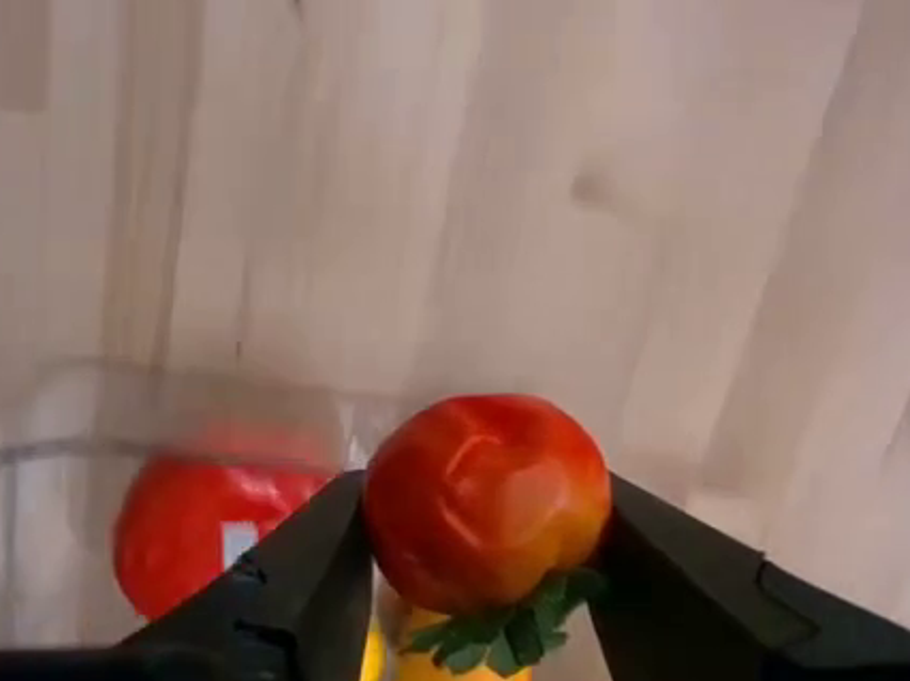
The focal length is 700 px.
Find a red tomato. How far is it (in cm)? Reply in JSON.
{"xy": [485, 509], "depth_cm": 8.5}
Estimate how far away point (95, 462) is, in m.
0.27
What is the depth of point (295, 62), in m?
0.23
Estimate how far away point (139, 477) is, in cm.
26.7
